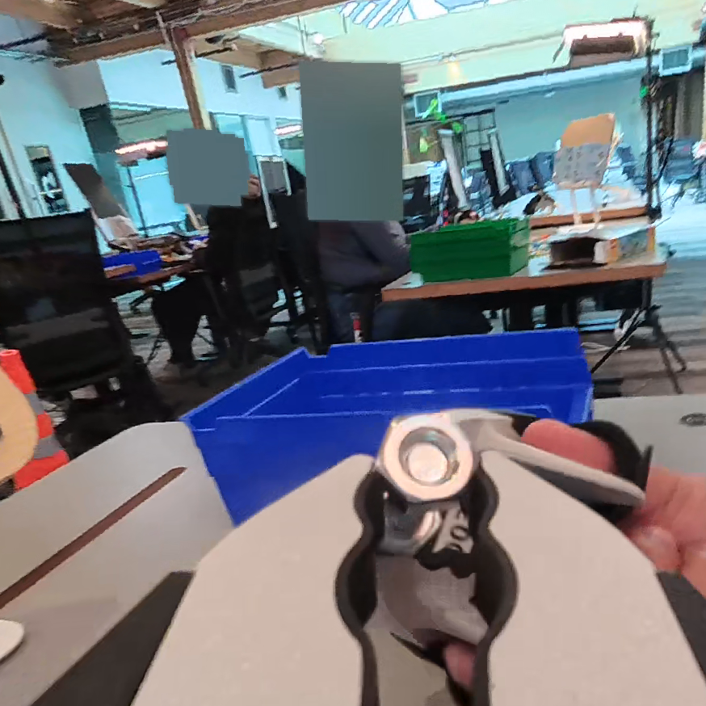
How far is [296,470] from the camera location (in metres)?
0.492

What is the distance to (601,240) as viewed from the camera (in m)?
1.747

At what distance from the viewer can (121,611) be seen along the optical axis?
0.447 metres

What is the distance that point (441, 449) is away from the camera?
120 mm

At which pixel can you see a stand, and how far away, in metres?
[6, 400], 0.458 metres

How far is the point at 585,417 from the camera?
1.717ft

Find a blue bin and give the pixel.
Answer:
(396, 397)

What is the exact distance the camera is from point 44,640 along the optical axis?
42.7cm

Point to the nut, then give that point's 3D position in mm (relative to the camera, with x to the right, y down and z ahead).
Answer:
(423,462), at (14, 21, 120)

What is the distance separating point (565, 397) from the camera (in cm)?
58.9
